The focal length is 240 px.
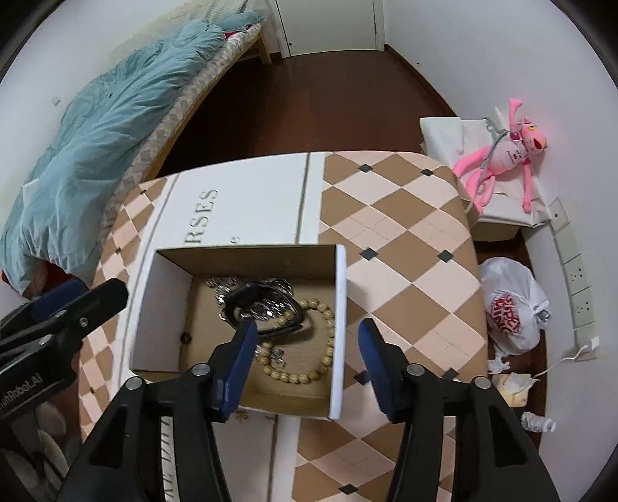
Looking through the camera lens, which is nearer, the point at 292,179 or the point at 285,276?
the point at 285,276

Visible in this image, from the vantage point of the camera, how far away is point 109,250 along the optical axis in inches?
12.40

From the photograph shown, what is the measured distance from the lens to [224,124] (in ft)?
3.847

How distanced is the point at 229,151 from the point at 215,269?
3.368ft

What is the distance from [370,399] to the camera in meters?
0.183

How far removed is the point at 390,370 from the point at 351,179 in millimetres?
249

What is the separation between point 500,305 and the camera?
43.6 centimetres

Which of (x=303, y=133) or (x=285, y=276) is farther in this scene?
(x=303, y=133)

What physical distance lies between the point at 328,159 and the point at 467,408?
1.016 feet

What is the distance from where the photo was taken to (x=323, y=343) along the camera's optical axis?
0.208 m

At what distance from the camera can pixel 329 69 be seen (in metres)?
1.318

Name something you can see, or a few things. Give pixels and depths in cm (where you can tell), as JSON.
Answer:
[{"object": "wooden bead bracelet", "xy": [321, 309]}, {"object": "checkered cloth", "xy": [406, 239], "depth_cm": 23.7}, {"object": "small dark ring", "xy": [185, 337]}, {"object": "blue duvet", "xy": [97, 131]}, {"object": "white plastic bag", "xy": [510, 305]}, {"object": "black watch", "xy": [247, 295], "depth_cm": 21.2}]

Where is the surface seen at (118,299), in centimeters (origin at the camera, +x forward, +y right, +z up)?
(10.2, -10.6, -2.1)

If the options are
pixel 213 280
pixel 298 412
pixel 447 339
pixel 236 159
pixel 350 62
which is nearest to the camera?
pixel 298 412

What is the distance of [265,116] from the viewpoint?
1.131 m

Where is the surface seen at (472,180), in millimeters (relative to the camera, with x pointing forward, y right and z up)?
(515, 460, 230)

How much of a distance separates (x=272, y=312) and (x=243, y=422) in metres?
0.117

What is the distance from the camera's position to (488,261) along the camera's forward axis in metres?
0.562
